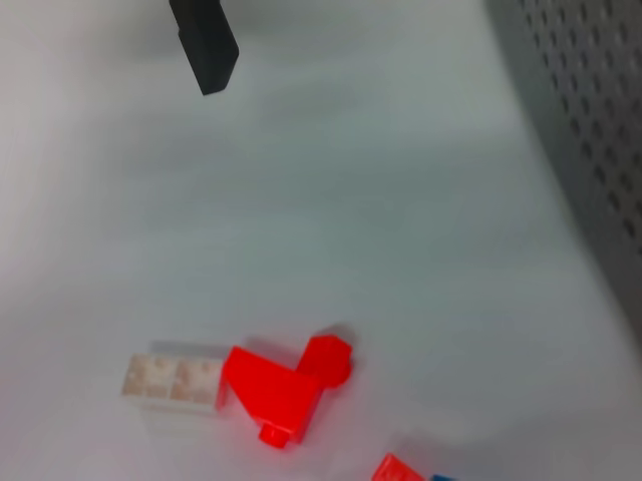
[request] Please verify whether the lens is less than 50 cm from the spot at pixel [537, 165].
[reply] yes
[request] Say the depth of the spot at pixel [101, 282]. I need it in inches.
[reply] 8.9 in
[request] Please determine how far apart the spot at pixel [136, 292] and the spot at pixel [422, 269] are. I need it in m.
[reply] 0.105 m
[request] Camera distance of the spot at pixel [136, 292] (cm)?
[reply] 22.4 cm
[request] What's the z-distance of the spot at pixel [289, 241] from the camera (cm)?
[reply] 23.0 cm
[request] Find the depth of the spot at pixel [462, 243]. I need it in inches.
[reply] 8.9 in
